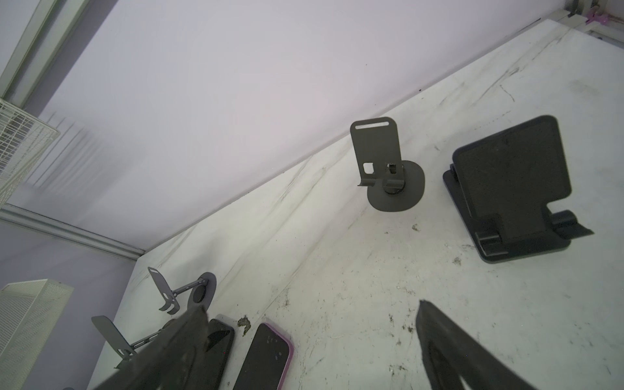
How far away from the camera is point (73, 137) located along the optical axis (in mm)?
435

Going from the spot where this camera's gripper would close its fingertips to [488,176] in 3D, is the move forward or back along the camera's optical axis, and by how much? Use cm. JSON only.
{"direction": "forward", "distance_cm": 9.1}

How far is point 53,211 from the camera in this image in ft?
1.930

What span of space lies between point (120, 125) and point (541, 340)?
653mm

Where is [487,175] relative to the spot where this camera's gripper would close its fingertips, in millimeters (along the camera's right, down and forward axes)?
(152, -60, 91)

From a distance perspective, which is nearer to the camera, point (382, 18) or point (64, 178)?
point (382, 18)

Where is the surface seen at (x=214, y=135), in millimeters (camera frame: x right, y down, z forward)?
(-194, -103, 457)

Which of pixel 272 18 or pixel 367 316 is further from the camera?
pixel 272 18

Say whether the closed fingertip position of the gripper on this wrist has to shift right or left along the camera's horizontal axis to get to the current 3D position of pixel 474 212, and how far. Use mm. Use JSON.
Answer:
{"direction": "right", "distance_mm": 152}

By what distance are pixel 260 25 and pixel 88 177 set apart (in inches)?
20.61

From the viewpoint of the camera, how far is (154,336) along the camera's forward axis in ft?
1.493

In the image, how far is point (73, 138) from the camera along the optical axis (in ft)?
1.434

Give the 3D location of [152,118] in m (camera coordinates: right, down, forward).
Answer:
(-0.297, -0.125, 0.418)

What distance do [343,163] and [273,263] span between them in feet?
0.701

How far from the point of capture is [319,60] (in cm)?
37.0

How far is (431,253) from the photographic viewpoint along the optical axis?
0.261 m

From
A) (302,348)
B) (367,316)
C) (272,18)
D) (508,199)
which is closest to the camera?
(508,199)

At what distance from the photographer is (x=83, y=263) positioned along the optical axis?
2.121 feet

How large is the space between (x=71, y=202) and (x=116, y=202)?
106 millimetres

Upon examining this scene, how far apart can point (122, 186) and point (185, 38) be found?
1.332ft

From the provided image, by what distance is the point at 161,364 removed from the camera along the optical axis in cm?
6.8

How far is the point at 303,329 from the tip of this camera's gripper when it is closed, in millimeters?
246

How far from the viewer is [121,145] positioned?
0.458 m

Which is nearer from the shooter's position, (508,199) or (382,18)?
(508,199)

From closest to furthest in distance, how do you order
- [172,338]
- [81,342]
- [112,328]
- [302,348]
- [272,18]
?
[172,338] → [302,348] → [272,18] → [112,328] → [81,342]

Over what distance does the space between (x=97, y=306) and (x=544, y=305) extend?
37.72 inches

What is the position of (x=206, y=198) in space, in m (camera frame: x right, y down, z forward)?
(-0.279, 0.027, 0.603)
